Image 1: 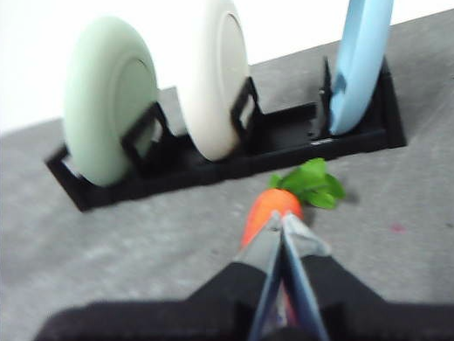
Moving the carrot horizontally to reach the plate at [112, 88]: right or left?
Left
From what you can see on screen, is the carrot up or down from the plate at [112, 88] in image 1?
Down
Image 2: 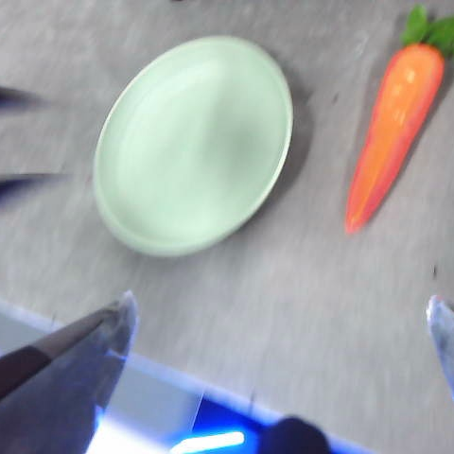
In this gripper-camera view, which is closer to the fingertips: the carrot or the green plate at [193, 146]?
The carrot
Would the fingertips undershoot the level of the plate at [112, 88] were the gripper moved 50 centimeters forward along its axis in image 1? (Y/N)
N
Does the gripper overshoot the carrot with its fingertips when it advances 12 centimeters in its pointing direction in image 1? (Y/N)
N
